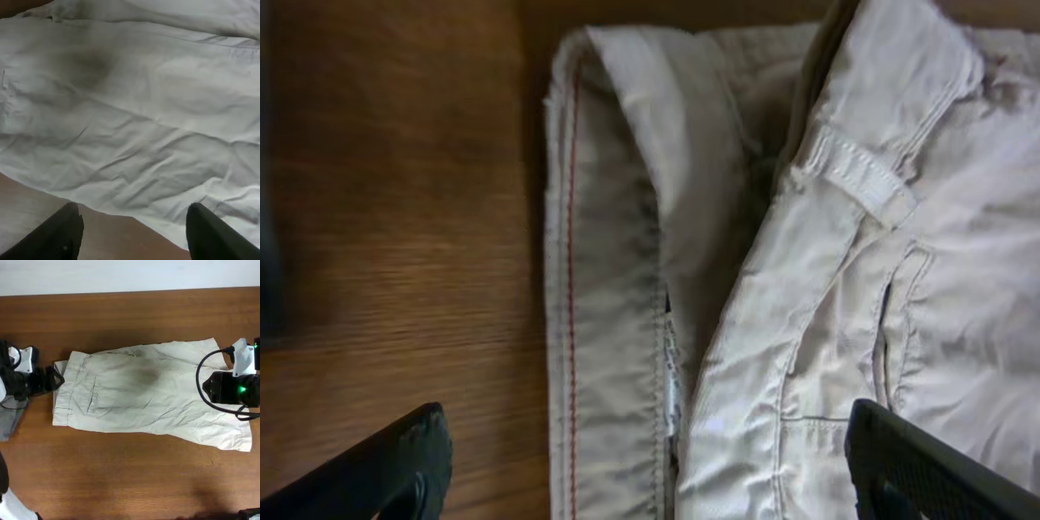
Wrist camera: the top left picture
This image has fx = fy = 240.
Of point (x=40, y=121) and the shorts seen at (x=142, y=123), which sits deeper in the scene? point (x=40, y=121)
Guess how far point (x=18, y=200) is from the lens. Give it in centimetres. about 38.4 centimetres
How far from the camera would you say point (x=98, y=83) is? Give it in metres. about 0.331 metres
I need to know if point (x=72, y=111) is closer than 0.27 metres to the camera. no
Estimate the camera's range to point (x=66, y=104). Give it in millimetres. about 351 millimetres
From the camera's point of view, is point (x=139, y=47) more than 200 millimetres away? yes
